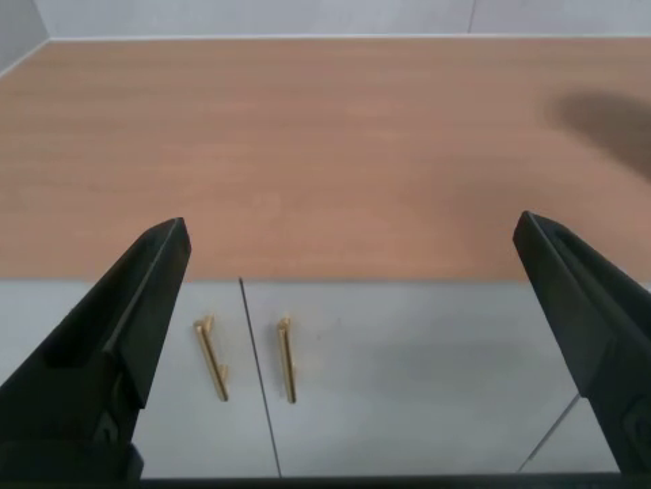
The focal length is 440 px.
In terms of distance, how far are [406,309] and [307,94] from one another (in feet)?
1.18

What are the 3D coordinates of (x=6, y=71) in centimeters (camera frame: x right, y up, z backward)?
(-51.9, 28.1, -70.3)

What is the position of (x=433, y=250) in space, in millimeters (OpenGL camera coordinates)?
(96, -5, -392)

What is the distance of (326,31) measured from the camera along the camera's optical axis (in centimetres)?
82.2

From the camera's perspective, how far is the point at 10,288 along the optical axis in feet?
1.28

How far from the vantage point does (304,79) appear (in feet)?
2.22

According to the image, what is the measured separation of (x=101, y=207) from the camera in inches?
17.16

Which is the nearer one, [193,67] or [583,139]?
[583,139]

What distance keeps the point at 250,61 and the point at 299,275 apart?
498mm

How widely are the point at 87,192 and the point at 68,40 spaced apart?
21.35 inches

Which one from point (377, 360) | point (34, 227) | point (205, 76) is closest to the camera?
point (34, 227)

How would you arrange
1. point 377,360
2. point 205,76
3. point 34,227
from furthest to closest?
point 205,76
point 377,360
point 34,227

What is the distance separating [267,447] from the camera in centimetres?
70.9

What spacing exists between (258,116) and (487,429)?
1.859 ft

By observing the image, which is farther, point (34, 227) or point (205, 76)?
point (205, 76)

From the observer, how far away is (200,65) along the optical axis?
0.72m

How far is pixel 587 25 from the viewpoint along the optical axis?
81.6 cm

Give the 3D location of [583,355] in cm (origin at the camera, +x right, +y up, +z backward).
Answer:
(5.8, -2.5, -9.7)

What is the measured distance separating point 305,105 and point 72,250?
1.162ft

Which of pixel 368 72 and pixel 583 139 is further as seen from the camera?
pixel 368 72

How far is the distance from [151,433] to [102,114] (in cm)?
47.0

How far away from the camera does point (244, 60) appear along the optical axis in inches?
29.09

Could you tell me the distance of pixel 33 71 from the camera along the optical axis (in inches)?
27.67
